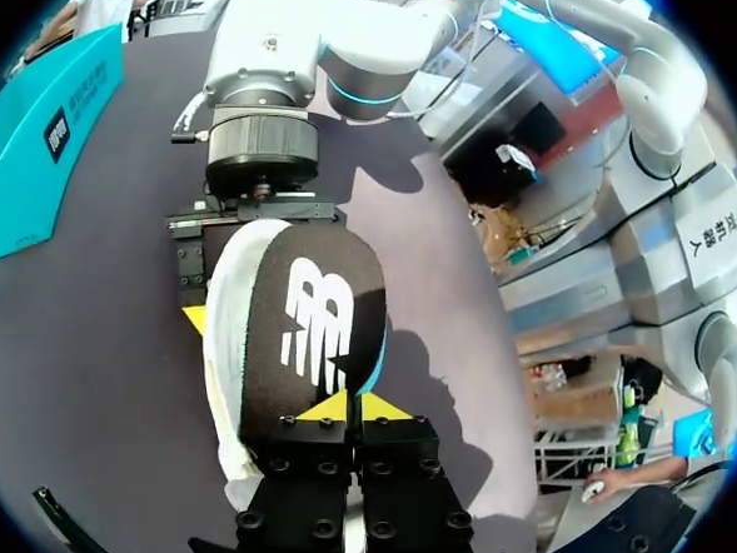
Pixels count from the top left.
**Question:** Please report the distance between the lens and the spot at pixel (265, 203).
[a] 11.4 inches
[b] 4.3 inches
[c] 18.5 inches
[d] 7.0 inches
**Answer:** d

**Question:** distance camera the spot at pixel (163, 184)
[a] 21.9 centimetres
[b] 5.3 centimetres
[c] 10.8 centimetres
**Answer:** a

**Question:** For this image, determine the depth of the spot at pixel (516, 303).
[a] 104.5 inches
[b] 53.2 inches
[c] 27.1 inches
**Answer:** c

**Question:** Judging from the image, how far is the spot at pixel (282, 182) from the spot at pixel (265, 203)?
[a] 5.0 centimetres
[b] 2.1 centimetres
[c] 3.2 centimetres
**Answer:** c

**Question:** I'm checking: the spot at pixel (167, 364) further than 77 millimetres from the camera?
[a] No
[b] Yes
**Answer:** b

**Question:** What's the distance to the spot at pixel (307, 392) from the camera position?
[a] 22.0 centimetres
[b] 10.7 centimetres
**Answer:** b

